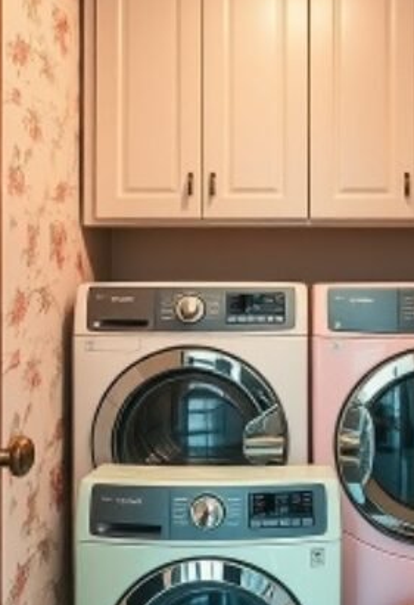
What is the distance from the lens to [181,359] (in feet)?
7.48

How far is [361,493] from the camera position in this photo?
7.41 ft

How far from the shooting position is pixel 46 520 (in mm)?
2153

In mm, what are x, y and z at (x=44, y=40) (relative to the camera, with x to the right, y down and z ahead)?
(-380, -623, 2189)

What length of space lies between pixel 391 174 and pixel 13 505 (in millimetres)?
1347

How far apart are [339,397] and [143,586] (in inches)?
26.9

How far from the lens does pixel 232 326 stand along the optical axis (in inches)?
90.0

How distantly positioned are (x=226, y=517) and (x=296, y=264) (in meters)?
1.16

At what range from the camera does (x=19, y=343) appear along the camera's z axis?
1.98 meters

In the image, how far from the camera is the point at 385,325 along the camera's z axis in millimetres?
2260

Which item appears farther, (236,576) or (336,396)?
(336,396)

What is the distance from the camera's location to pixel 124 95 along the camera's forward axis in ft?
8.42

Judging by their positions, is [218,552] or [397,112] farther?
[397,112]

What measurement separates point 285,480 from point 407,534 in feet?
1.62

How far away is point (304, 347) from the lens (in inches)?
89.1

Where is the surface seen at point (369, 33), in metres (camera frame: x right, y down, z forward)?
(0.46, -0.76, 2.49)

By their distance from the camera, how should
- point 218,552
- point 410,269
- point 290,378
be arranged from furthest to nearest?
point 410,269
point 290,378
point 218,552

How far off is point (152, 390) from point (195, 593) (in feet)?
1.82

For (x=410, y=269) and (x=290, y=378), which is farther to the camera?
(x=410, y=269)

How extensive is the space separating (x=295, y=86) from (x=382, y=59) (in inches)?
10.2

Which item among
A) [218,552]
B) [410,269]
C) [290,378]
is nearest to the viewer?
[218,552]

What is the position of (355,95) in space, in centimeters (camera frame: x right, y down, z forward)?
(43, -59, 250)

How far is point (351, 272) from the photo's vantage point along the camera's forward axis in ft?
9.42
